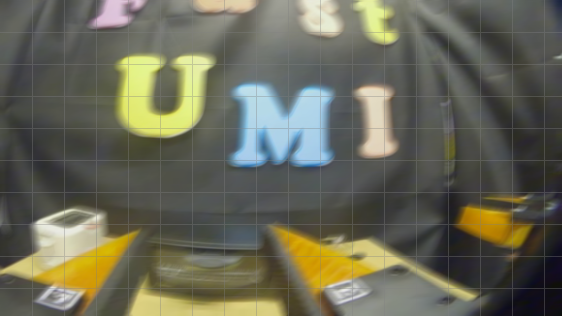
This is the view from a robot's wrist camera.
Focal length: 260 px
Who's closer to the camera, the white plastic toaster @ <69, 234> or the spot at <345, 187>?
The white plastic toaster @ <69, 234>

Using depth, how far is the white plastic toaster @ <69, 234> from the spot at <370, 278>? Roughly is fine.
0.64 metres

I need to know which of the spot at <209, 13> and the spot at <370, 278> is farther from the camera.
The spot at <209, 13>

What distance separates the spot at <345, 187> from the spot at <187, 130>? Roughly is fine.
0.64 metres

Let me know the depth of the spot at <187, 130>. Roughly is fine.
0.80 metres

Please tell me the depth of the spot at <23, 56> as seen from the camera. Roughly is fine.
0.54 metres

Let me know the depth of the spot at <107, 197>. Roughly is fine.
0.73 metres

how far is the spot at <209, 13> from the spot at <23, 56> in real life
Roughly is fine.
0.85 metres

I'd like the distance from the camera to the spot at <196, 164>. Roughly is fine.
0.82 metres

